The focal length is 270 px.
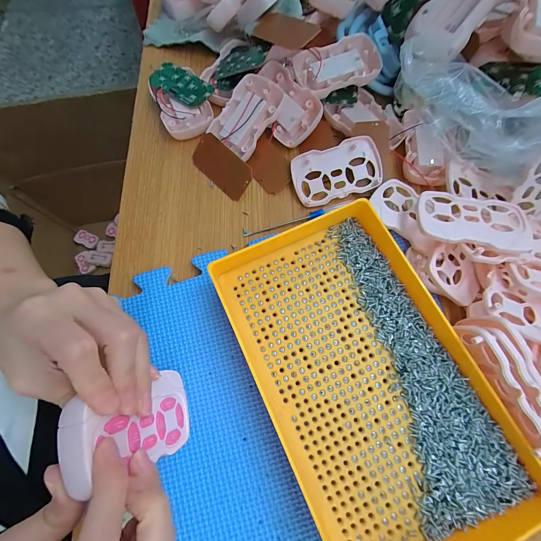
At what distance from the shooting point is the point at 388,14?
0.957 feet

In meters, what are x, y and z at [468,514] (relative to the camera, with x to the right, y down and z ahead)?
(0.133, 0.165, 0.181)

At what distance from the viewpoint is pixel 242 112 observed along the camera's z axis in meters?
0.281

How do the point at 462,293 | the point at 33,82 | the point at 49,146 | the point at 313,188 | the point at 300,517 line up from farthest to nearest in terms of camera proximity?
the point at 33,82 → the point at 49,146 → the point at 313,188 → the point at 462,293 → the point at 300,517

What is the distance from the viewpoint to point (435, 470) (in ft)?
0.623

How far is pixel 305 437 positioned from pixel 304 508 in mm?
49

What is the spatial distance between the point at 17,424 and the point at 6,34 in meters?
1.976

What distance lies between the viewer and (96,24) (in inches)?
54.53

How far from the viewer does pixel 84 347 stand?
0.133m

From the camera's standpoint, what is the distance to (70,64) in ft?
4.248

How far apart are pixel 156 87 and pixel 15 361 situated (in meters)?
0.299

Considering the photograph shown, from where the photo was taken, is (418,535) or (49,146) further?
(49,146)

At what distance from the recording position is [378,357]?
0.217 meters

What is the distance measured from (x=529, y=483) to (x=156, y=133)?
17.43 inches

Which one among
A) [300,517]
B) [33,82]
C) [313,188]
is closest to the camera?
[300,517]

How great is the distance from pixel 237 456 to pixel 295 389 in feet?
0.220

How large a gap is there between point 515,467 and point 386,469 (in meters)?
0.084

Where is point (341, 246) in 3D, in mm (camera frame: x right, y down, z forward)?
(65, -22, 245)

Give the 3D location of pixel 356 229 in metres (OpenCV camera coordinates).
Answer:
(0.078, -0.037, 0.245)

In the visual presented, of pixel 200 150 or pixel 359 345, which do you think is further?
pixel 200 150

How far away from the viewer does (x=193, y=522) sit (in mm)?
194

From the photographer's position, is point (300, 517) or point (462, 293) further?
point (462, 293)

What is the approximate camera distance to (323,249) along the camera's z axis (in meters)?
0.246
